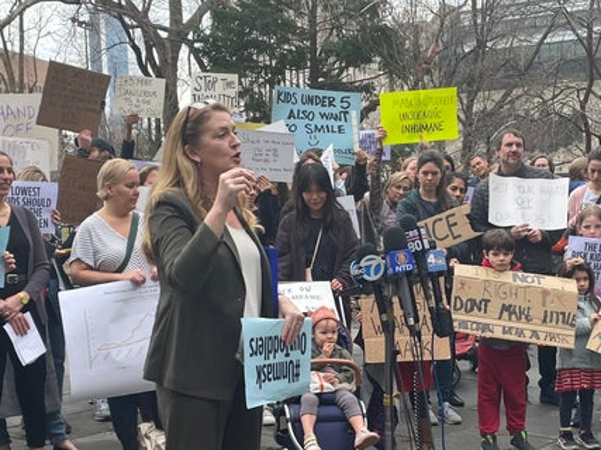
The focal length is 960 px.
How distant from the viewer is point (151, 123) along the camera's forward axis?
32555mm

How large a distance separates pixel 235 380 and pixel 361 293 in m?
1.30

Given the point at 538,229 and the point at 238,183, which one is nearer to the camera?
the point at 238,183

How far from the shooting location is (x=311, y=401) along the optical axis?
5.83m

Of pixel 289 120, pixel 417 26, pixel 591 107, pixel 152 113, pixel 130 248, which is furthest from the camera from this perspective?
pixel 591 107

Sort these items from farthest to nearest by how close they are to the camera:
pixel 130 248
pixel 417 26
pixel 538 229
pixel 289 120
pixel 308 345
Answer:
1. pixel 417 26
2. pixel 289 120
3. pixel 538 229
4. pixel 130 248
5. pixel 308 345

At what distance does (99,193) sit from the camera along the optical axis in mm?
6000

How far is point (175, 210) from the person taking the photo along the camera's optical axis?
3414mm

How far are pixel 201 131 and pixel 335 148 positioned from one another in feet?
21.6

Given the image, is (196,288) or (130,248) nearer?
(196,288)

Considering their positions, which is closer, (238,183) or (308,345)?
(238,183)

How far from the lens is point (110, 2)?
76.9ft

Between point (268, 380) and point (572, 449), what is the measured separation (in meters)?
3.80

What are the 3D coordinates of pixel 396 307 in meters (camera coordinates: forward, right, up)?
(6.45, 0.65, -0.56)

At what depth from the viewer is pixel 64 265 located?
714 cm

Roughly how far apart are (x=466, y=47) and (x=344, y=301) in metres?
19.7

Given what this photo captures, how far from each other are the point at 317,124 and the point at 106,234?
4.21 m

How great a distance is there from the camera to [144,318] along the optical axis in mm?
5423

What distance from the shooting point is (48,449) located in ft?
22.7

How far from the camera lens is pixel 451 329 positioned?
4636mm

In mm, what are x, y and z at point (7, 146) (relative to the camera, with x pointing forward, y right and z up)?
(9196, -2772, 740)

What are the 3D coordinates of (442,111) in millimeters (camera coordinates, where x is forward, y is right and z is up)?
(9951, 1482, 1182)

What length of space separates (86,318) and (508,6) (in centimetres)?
1820
